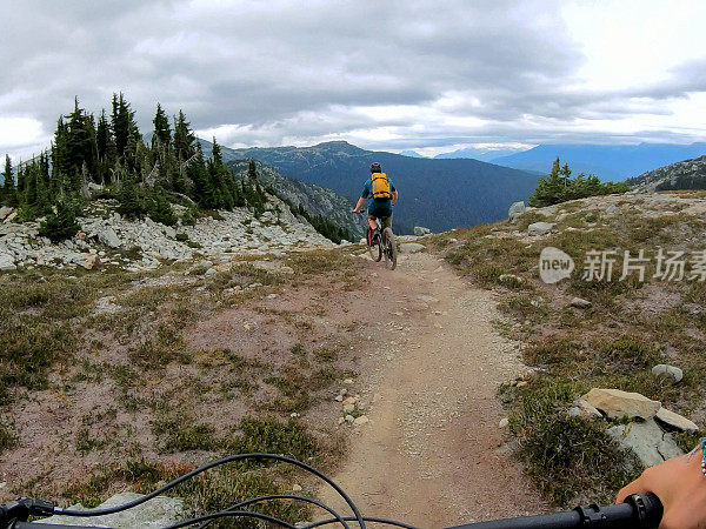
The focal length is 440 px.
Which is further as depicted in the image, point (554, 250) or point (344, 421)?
point (554, 250)

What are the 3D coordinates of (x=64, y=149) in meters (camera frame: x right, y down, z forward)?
(-29.73, -11.78, 43.34)

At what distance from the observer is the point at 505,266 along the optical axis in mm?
17500

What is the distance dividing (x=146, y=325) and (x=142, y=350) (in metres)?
1.65

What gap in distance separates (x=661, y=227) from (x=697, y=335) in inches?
433

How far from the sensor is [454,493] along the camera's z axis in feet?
22.0

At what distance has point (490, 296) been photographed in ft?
49.1

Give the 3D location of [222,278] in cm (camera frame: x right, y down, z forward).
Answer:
(-485, 50, 1597)

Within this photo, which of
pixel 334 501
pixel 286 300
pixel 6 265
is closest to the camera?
pixel 334 501

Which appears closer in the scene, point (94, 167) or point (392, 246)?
point (392, 246)

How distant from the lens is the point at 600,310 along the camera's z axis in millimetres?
13237

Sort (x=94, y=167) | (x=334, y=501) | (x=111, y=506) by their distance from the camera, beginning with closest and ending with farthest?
(x=111, y=506)
(x=334, y=501)
(x=94, y=167)

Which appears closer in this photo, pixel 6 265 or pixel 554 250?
pixel 554 250

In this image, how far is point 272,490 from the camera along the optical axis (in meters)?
5.86

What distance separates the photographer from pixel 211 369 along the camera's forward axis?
1009 centimetres

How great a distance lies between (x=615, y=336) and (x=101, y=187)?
45.7 metres

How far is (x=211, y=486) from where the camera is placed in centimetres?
538

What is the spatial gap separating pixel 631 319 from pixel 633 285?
98.5 inches

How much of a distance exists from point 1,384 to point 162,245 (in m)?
23.7

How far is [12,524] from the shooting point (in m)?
1.91

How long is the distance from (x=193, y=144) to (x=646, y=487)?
7007 cm

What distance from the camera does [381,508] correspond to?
6.44 m

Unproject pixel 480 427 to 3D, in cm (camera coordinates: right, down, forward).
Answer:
(234, 302, 824)
